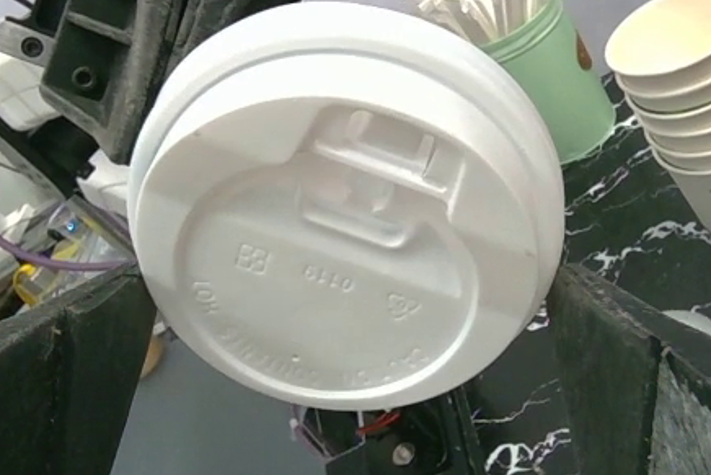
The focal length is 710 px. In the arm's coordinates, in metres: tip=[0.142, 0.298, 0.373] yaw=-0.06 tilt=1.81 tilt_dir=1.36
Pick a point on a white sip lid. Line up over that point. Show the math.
White sip lid: at (344, 186)
Going straight down, the gripper lands at: (345, 276)
Offset right in the image ≈ 0.017 m
Offset up in the image ≈ -0.012 m, ignoring height (the point only appears above the landing spot because of the viewpoint)
Image right, in the arm's axes = (cos(yaw), sin(yaw)) = (cos(-0.06), sin(-0.06)) = (0.998, -0.060)
Image up, in the arm's axes = (-sin(yaw), cos(yaw)) = (0.060, 0.998)
Move = offset right · image right + offset up · image up = 0.017 · (0.998, -0.060) + (-0.012) · (0.060, 0.998) = (0.016, -0.013) m
Target = tip + move = (0.142, 0.298) + (0.016, -0.013) = (0.158, 0.285) m
Length of the move = √(0.016² + (-0.013)²) = 0.021 m
Lined up before the move (within 0.02 m)? 0.021 ≥ 0.02, so no
